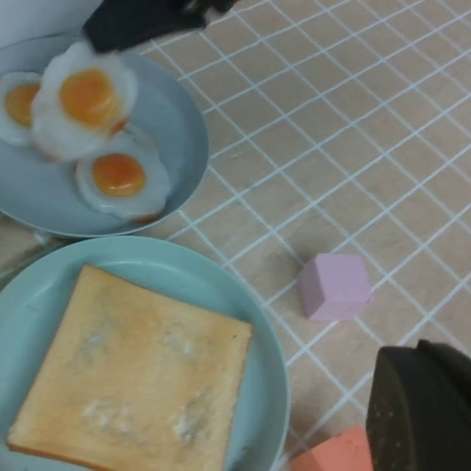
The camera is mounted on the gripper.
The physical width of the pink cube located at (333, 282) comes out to 5 cm.
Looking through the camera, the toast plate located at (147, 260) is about 40 cm away.
